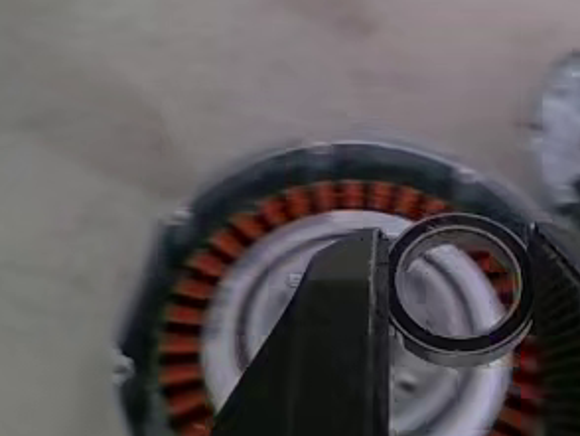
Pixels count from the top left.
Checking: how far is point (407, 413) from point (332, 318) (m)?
0.076 metres

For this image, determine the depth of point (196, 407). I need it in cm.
14.8 centimetres

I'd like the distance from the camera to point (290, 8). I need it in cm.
23.7 centimetres

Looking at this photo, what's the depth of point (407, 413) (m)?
0.145 metres

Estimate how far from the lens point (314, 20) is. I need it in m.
0.234 metres

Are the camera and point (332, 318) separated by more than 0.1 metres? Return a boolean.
false

